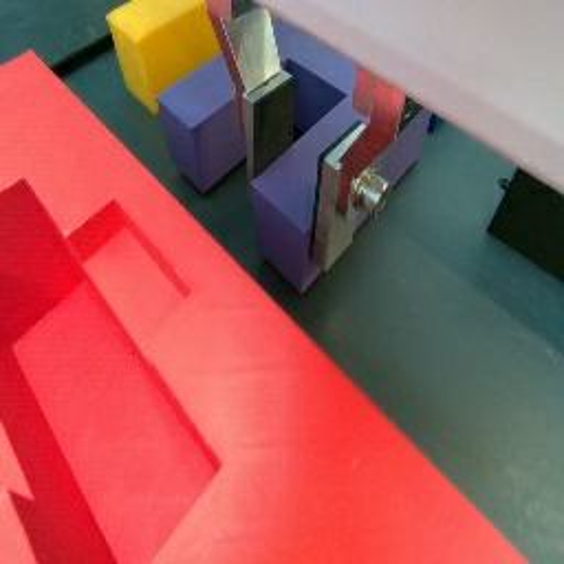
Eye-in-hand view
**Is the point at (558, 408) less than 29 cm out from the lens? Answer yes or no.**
yes

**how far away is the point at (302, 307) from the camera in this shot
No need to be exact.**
~15 cm

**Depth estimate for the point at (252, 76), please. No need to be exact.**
~14 cm

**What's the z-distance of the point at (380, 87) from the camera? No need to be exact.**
~10 cm

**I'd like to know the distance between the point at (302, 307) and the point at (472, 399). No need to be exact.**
~7 cm

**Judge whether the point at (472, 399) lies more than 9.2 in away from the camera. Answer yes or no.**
no

